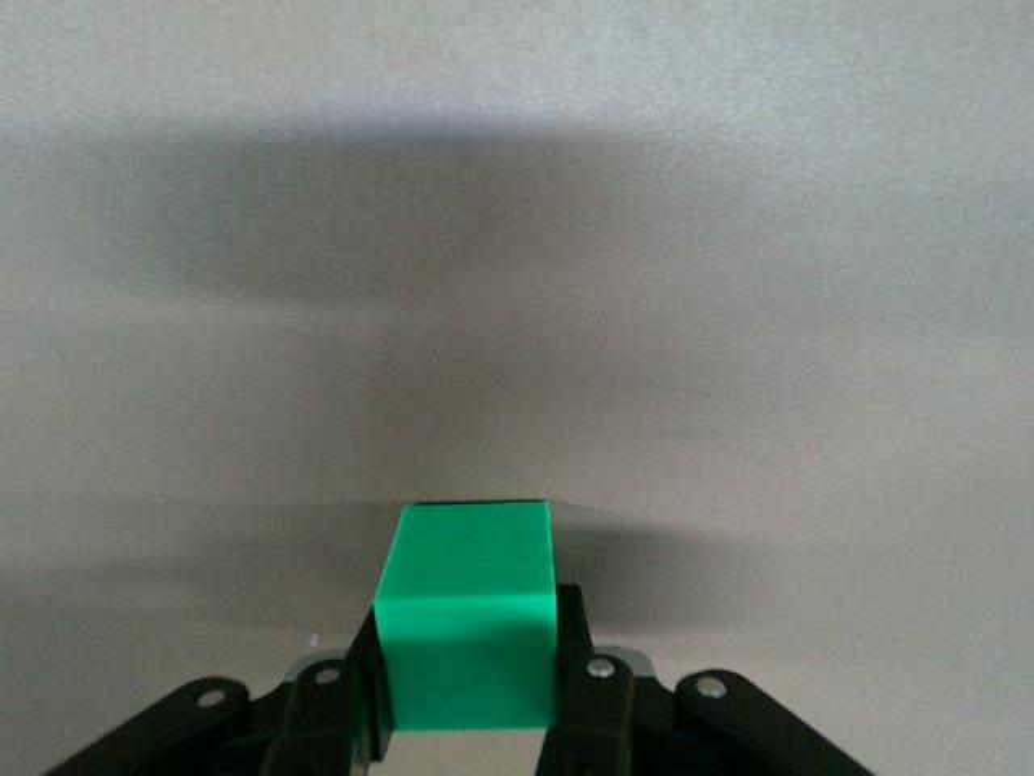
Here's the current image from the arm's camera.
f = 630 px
Input: What depth would a depth sensor at the camera report for the green cube at pixel (464, 602)?
Output: 12.4 cm
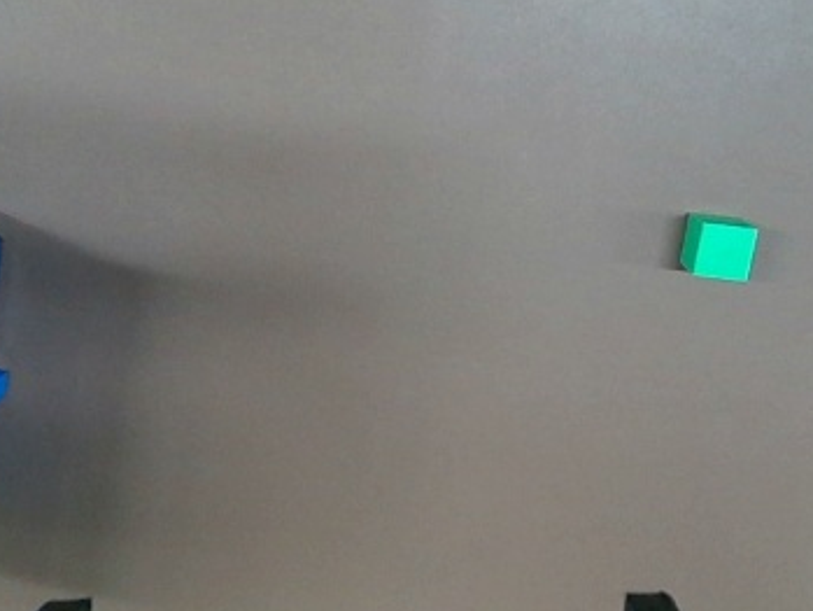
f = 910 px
Input: What depth would a depth sensor at the camera report for the green cube at pixel (718, 243)?
Output: 57.0 cm
